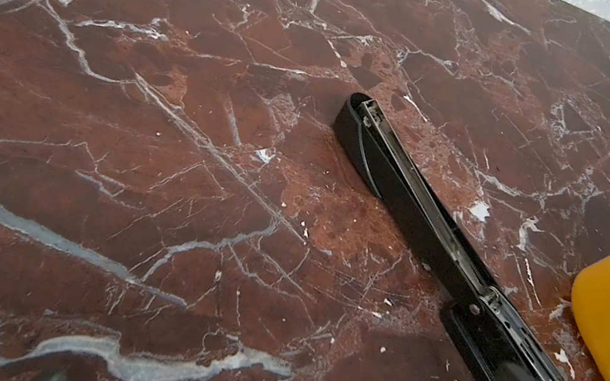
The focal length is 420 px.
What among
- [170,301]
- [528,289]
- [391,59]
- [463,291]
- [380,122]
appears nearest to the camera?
[170,301]

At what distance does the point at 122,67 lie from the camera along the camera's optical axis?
250 millimetres

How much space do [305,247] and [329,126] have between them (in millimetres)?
92

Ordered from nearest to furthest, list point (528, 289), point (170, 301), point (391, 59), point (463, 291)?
point (170, 301) → point (463, 291) → point (528, 289) → point (391, 59)

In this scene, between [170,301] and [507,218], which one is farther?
[507,218]

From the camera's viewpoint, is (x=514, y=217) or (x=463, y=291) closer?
(x=463, y=291)

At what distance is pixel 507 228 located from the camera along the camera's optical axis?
13.29 inches

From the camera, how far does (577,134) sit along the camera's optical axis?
1.490ft

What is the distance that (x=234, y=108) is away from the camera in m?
0.27

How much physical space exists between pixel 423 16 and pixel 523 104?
130 millimetres

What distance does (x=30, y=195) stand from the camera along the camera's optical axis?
0.20 m

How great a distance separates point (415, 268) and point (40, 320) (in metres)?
0.21

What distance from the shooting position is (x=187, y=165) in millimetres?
241

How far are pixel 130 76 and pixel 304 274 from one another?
0.15 meters

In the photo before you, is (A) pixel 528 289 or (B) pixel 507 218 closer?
(A) pixel 528 289

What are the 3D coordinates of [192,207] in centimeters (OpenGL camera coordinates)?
(-6.2, -0.8, -23.1)

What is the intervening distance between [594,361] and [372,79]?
0.24 metres

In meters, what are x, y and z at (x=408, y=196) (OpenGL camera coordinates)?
(0.063, -0.002, -0.271)

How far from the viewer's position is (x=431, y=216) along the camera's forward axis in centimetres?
27.0

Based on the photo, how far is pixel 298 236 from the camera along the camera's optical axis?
25.3 cm

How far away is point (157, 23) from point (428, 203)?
0.21 m

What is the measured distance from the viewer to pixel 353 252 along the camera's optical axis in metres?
0.27

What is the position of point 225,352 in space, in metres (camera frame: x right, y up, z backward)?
(-0.038, -0.071, -0.207)
